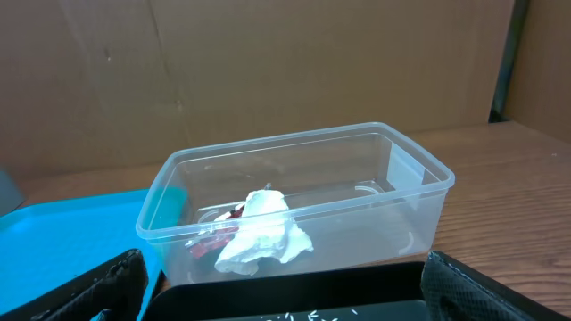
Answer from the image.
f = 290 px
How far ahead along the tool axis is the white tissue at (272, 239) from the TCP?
15.6 centimeters

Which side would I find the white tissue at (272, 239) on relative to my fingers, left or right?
left

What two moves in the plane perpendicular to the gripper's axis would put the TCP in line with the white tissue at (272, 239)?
left by 1.1 centimeters / down by 12.0 centimeters

